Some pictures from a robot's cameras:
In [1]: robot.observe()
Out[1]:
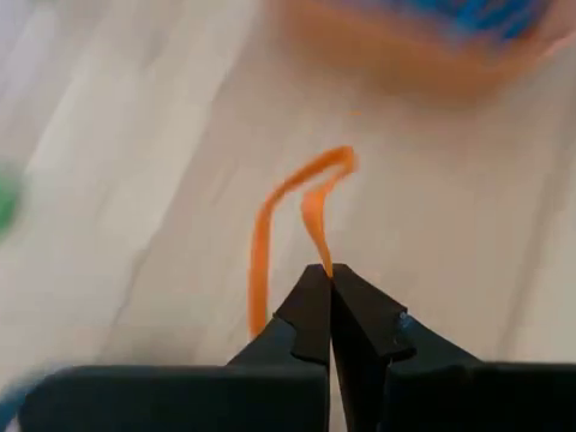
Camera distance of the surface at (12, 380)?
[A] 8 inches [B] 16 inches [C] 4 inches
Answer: A
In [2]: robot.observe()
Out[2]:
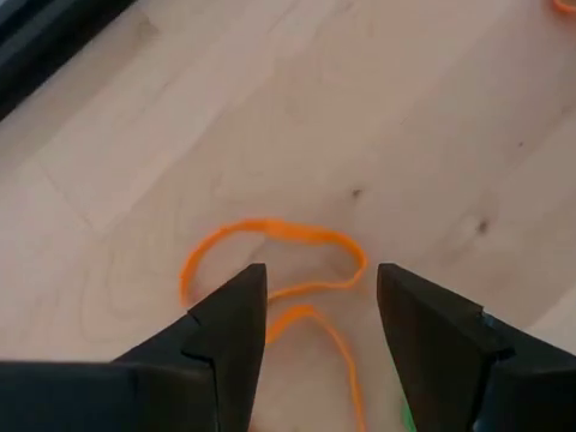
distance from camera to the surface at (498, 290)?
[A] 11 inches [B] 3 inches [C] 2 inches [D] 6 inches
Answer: D
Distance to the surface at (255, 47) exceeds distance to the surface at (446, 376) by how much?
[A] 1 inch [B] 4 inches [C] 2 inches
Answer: B
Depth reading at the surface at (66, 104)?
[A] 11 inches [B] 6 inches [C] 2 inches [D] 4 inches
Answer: B
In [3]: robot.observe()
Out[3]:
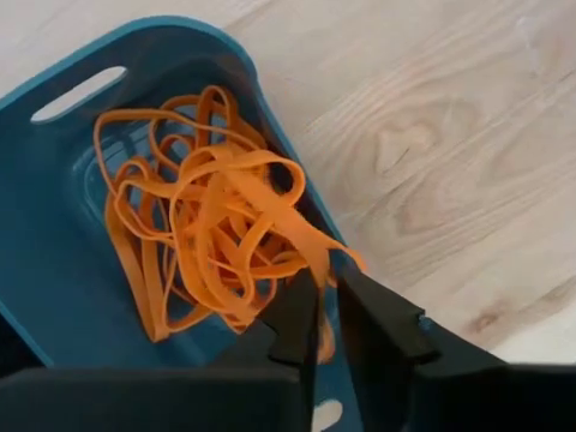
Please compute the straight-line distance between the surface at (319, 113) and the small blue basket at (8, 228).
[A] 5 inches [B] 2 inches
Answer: A
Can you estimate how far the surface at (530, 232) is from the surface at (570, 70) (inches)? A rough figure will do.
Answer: 3 inches.
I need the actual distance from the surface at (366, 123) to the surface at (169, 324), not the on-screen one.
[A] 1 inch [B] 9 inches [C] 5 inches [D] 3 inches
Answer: C
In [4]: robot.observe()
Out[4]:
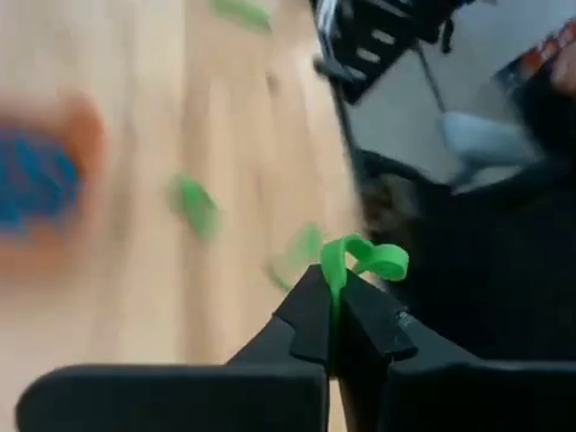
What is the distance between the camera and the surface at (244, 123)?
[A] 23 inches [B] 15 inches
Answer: B
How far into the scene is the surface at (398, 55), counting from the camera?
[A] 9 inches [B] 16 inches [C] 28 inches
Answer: C
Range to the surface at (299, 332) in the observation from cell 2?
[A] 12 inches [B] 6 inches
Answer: B
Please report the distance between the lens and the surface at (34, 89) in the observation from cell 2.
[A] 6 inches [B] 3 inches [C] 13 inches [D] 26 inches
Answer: A
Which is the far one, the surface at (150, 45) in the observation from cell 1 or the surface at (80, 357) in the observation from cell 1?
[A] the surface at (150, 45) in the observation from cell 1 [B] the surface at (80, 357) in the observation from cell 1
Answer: A
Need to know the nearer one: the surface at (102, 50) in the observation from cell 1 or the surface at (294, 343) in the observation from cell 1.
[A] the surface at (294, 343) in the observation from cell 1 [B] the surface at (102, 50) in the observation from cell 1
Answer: A
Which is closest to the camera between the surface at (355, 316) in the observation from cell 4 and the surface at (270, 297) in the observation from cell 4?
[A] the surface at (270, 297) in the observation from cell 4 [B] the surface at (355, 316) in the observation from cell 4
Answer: B
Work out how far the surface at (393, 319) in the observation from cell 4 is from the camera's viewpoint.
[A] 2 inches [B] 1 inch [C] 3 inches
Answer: C
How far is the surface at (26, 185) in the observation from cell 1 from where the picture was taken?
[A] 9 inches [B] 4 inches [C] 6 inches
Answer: A
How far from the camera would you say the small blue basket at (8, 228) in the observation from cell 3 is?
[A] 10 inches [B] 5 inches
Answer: B
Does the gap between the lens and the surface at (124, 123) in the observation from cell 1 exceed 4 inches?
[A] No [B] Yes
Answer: B
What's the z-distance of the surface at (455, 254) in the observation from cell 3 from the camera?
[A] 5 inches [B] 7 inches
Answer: B
